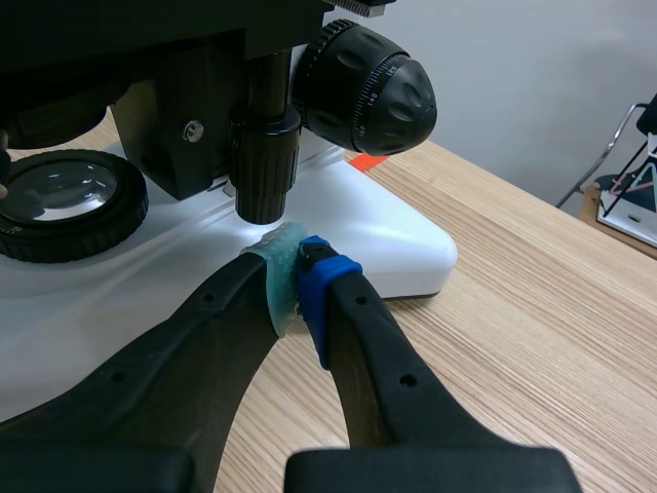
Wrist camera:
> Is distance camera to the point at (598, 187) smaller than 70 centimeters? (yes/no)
No
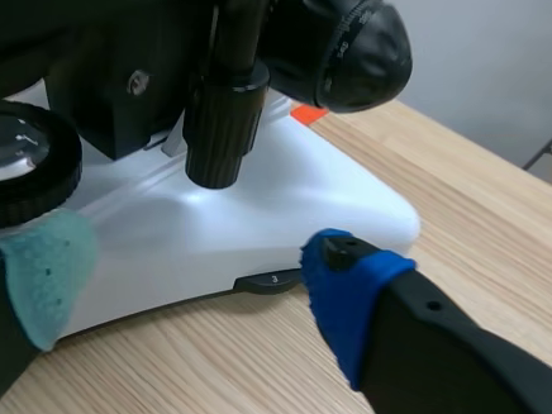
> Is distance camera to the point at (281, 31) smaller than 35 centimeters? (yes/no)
Yes
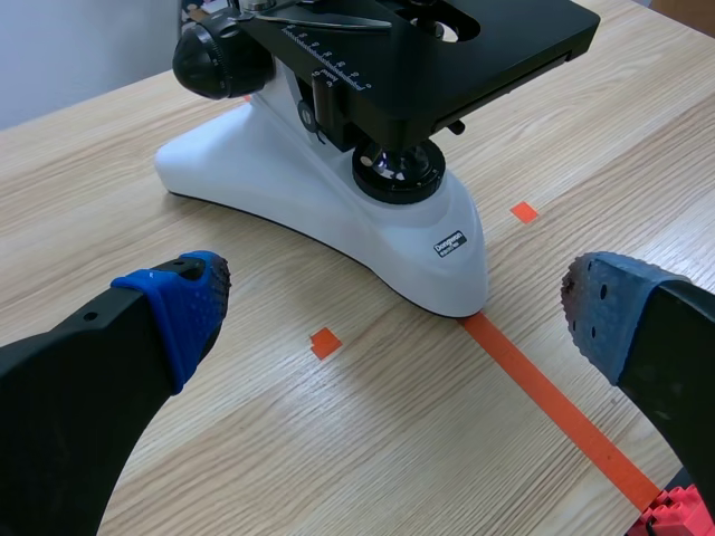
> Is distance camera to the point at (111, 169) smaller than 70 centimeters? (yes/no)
Yes
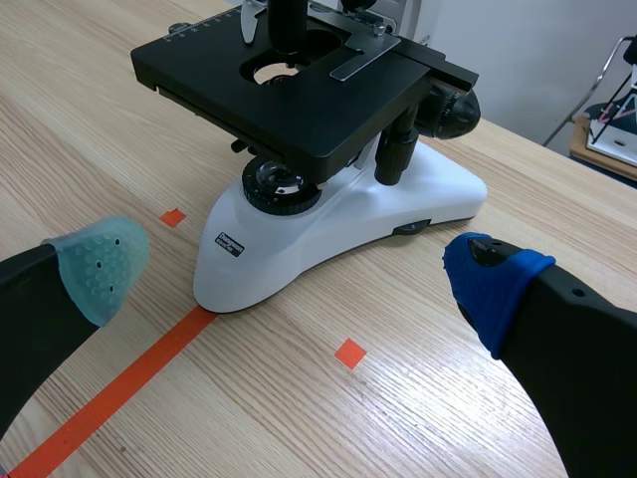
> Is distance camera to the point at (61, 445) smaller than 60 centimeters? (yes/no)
Yes
